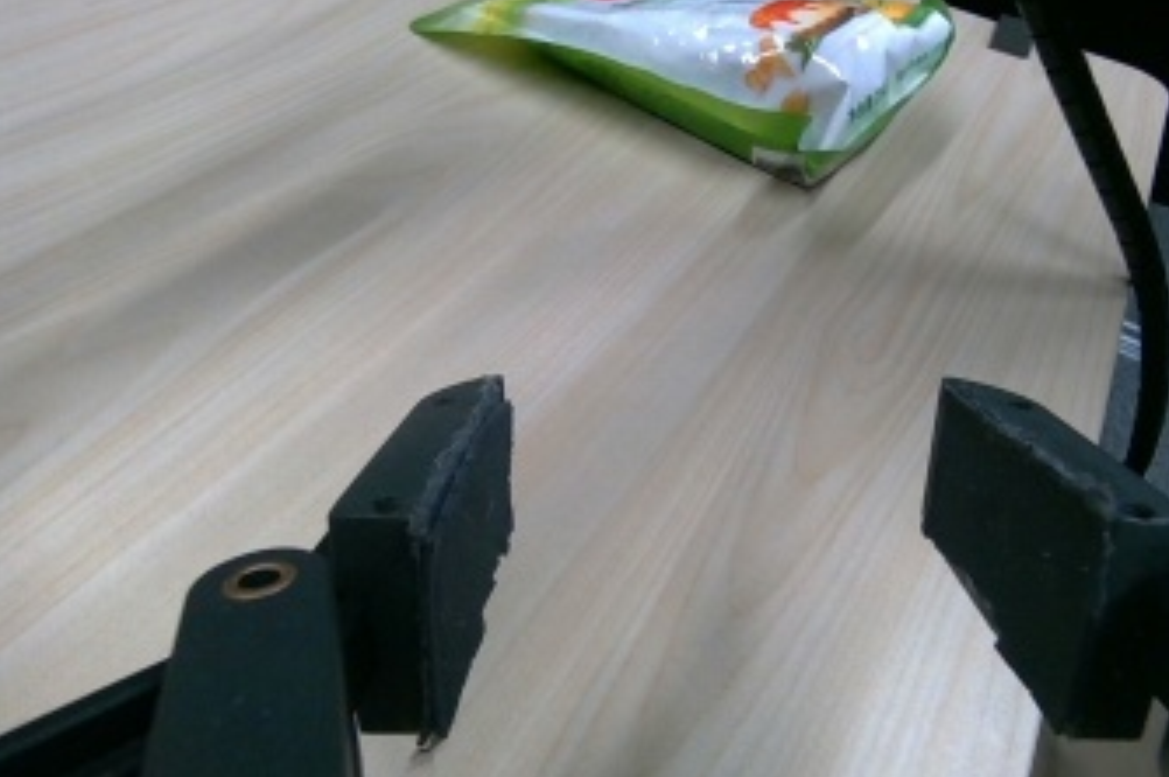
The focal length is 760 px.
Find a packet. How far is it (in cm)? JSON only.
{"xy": [782, 68], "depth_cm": 27.2}
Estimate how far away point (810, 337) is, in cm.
23.6
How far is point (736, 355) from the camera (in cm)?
22.7
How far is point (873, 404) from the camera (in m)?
0.221
